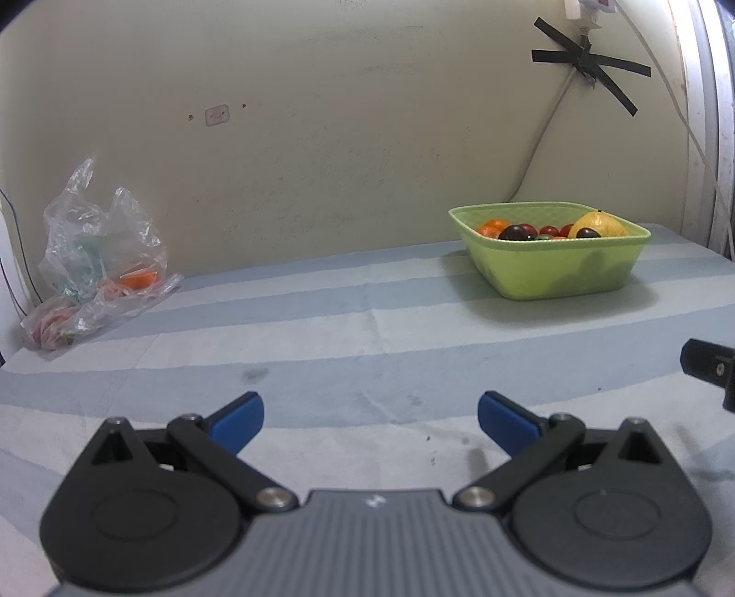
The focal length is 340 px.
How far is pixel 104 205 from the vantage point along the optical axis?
37.2cm

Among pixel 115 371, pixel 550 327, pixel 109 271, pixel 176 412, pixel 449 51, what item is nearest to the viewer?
pixel 176 412

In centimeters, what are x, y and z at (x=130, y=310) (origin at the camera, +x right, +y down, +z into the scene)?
(-30.4, -0.4, 34.8)

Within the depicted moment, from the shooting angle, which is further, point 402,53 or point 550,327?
point 402,53

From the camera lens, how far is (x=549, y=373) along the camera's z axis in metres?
0.179

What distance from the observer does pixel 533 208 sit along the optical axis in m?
0.360

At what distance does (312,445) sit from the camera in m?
0.162

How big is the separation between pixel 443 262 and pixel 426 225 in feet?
0.325

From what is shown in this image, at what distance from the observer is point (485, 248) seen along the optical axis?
0.799 ft

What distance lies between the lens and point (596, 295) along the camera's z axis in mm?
245

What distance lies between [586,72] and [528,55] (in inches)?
3.49

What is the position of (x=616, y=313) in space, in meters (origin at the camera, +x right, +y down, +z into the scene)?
(0.188, -0.001, 0.218)

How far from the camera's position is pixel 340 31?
0.991 feet

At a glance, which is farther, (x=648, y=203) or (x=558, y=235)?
(x=648, y=203)

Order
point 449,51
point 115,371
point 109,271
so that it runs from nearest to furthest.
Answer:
point 115,371 < point 449,51 < point 109,271

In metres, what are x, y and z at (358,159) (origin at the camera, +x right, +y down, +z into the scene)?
(-0.019, -0.189, 0.387)

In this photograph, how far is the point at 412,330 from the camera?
0.241 metres

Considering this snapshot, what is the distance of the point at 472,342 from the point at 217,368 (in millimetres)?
181

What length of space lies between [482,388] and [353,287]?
17.8cm

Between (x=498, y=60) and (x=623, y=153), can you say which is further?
(x=623, y=153)

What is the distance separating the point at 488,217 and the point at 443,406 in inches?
10.54

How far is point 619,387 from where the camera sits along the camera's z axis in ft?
0.511

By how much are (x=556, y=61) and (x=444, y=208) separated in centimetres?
27.0
